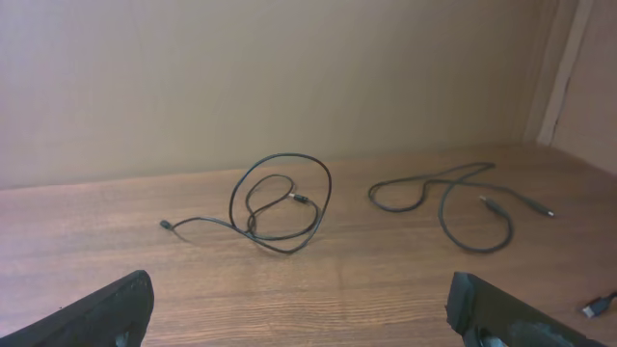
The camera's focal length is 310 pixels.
Centering the tool tip on the plug at pixel (598, 306) calls for a sideways translation of 27 centimetres right.
On the wrist cam picture, the plug at pixel (598, 306) is away from where the fingers aim, vertically, by 16 centimetres down.
The forward distance from the fingertips along the tool axis to the plug at pixel (598, 306) is 14 centimetres.
